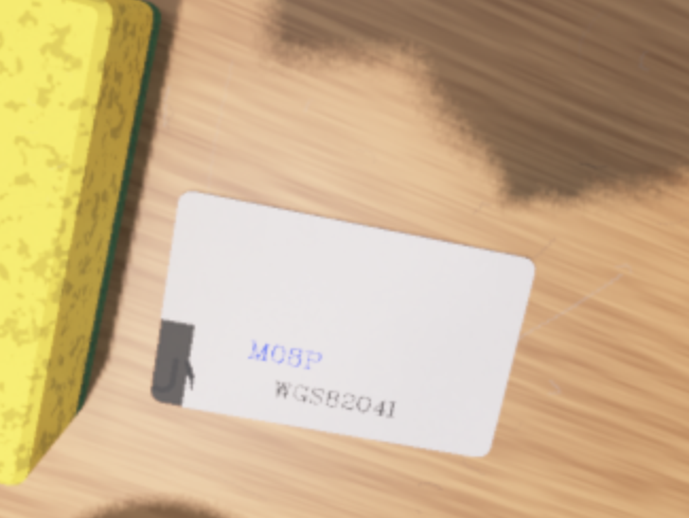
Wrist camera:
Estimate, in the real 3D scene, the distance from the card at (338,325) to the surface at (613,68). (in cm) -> About 9.0 cm.
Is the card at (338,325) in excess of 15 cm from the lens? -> Yes.
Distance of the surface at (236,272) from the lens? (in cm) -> About 21.1 cm.
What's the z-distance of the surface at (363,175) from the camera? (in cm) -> About 20.4 cm.
